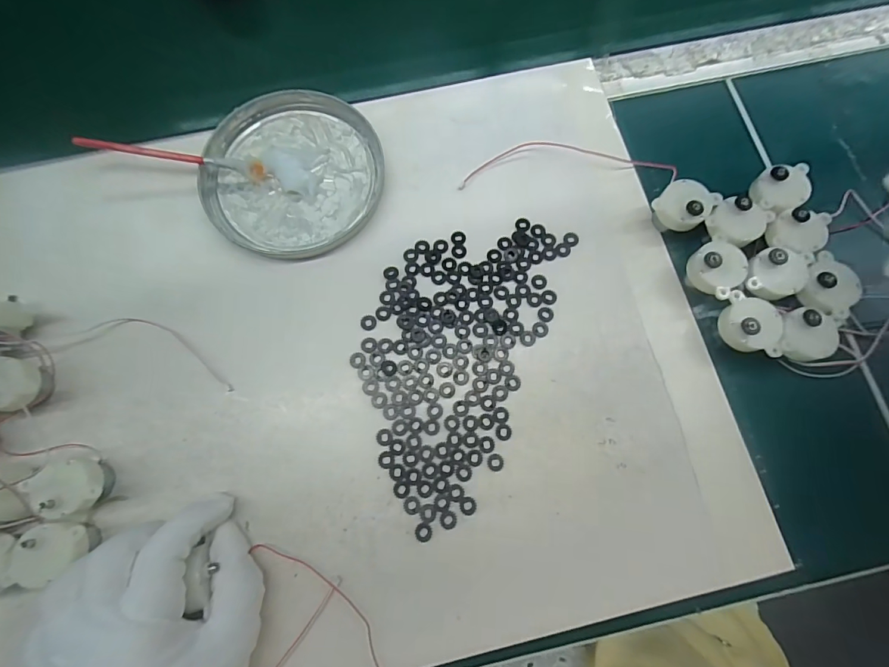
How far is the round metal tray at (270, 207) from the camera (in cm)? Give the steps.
Edges: (197, 174), (384, 174)
True span ≈ 13.8 cm
Span in pixels = 384 - 197 = 187 px
Focal length ≈ 410 px
Depth = focal length · true span / span in pixels = 410 · 13.8 / 187 = 30.3 cm
